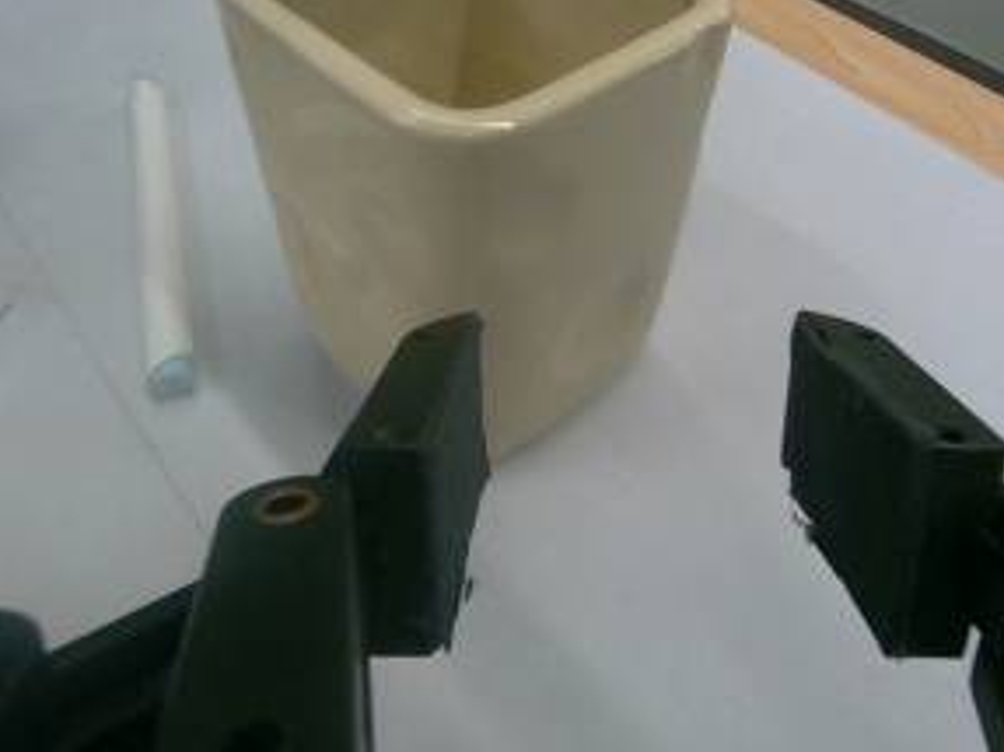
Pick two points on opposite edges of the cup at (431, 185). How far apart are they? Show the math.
Real size ≈ 9.1 cm
Endpoints: (267, 185), (687, 185)
Apparent size = 687 − 267 = 420 px
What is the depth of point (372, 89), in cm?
12.0
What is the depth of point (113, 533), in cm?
17.9
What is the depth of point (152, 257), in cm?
22.3
